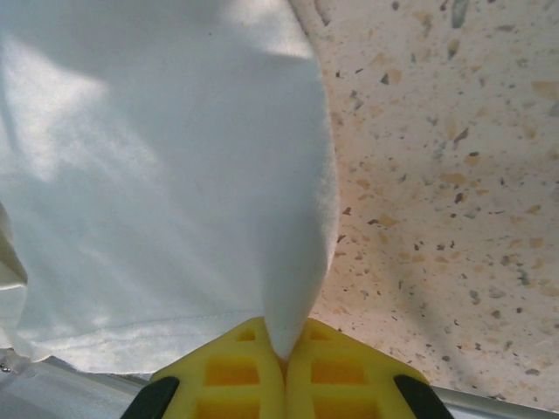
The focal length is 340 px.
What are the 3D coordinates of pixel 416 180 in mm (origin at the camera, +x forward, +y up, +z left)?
(78, 8, -31)

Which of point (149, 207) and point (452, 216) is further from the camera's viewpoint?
point (149, 207)

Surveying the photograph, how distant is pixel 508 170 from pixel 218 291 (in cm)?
9.1

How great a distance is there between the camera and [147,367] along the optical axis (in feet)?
0.496

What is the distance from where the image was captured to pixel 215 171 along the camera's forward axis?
0.099 m

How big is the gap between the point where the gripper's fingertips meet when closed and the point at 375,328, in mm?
29

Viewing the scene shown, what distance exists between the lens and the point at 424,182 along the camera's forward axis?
7.8cm

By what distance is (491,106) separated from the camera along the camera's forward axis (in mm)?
66

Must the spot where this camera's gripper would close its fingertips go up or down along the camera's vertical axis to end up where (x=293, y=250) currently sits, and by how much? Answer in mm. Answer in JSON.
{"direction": "up", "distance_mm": 24}

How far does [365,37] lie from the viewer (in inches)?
2.76

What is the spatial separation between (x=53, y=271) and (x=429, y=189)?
160mm

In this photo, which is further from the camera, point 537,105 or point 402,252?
point 402,252

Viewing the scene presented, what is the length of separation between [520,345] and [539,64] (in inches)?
2.62

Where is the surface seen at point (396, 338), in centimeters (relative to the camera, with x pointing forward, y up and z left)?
(10.1, -3.7, -3.4)

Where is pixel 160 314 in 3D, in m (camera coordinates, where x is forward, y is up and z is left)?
(0.137, -0.041, 0.048)

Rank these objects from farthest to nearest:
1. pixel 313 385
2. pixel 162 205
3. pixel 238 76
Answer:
pixel 162 205
pixel 238 76
pixel 313 385

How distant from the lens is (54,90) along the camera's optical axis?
0.113 m

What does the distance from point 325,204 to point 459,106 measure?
38 mm

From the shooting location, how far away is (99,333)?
15.7 centimetres

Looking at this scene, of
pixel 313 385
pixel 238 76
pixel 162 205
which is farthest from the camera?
pixel 162 205

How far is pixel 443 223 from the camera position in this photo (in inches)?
3.15

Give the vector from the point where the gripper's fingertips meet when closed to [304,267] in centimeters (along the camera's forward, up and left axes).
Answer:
(0.4, 1.9, -0.5)

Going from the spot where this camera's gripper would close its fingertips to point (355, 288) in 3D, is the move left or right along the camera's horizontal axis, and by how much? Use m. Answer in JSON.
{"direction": "right", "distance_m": 0.020}

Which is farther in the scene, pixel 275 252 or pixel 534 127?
pixel 275 252

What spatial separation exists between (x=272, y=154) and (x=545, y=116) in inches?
2.28

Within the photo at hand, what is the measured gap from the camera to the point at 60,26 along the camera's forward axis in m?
0.099

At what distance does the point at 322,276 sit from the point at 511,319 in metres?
0.048
